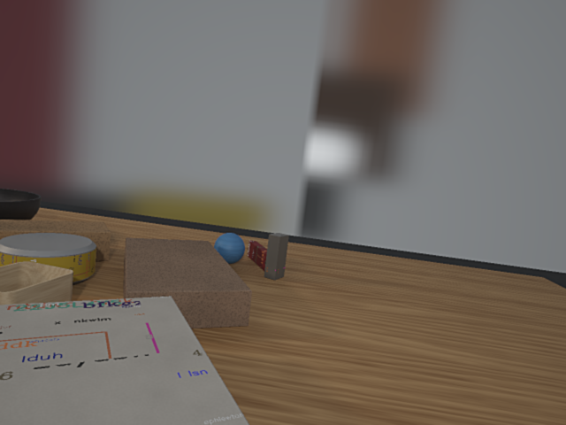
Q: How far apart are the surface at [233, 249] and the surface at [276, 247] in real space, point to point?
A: 0.06 meters
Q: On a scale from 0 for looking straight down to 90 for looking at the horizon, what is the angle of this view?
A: 83°
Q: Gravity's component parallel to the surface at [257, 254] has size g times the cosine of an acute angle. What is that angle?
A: 1°
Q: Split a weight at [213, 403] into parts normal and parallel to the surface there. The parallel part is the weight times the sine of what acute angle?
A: 0°
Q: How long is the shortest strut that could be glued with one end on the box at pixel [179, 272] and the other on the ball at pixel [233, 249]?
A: 0.01 meters
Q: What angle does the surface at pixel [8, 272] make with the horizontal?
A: 90°
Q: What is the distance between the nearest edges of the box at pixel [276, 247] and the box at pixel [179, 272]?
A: 0.06 meters
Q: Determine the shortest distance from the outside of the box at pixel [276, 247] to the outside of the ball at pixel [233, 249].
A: 0.05 meters
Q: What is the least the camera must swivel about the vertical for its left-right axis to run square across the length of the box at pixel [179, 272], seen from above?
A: 22°
